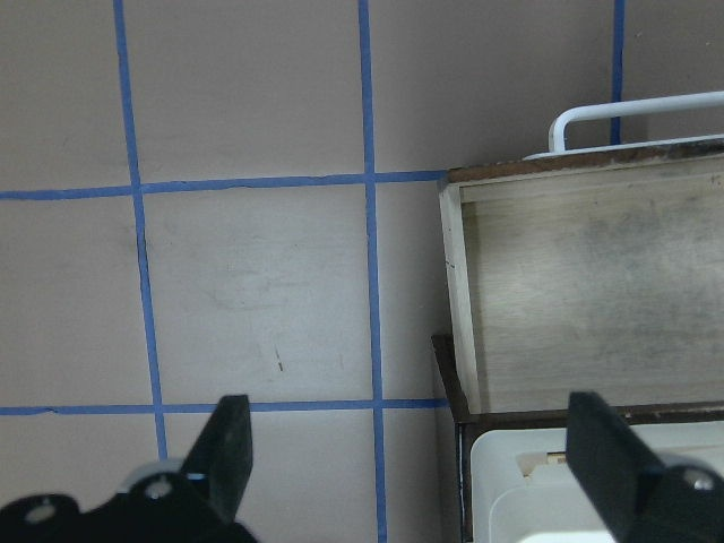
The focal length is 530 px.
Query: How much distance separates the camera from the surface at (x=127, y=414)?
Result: Its depth is about 0.570 m.
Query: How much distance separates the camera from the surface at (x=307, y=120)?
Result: Its depth is about 0.518 m.
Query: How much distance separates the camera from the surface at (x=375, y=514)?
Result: Its depth is about 0.573 m.
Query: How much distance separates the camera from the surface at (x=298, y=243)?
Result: Its depth is about 0.536 m.
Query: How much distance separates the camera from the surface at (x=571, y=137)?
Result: Its depth is about 0.510 m.
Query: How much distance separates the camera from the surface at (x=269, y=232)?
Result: Its depth is about 0.535 m.
